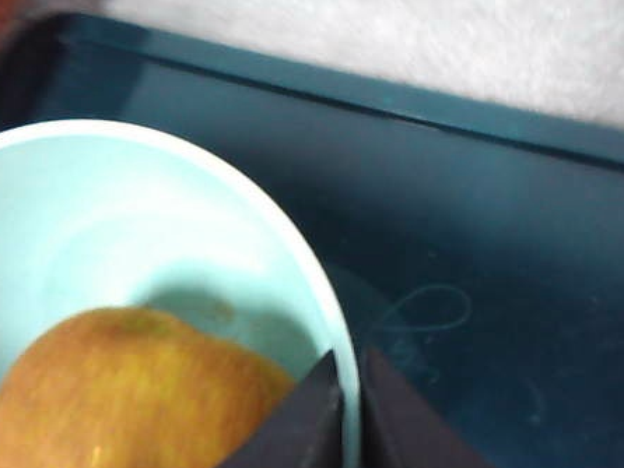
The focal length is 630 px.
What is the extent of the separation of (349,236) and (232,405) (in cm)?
7.7

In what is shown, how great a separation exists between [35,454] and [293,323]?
0.189 feet

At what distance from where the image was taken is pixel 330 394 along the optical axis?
0.101 metres

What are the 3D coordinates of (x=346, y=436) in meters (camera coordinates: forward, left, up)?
(0.102, -0.006, -0.033)

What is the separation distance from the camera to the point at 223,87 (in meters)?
0.211

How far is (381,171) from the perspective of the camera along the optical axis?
7.51 inches

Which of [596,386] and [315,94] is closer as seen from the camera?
[596,386]

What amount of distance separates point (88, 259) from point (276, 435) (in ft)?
0.271

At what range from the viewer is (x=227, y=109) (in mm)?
209

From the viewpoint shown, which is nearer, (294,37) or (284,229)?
(284,229)

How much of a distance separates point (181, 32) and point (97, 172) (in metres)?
0.108

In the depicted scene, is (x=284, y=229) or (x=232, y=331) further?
(x=232, y=331)

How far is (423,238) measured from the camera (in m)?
0.182

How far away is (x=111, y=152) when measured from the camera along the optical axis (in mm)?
124

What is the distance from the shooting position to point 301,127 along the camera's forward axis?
201 millimetres

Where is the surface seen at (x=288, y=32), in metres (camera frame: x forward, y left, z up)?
(0.213, 0.008, 0.068)

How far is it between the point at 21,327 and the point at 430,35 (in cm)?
14.5

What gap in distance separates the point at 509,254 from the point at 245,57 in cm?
10.6

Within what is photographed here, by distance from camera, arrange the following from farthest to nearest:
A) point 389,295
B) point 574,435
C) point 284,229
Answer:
1. point 389,295
2. point 574,435
3. point 284,229

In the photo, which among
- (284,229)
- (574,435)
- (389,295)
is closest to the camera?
(284,229)

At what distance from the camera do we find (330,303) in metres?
0.102

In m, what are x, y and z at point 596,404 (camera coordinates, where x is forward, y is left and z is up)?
(0.161, -0.074, -0.044)

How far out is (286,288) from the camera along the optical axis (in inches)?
5.76
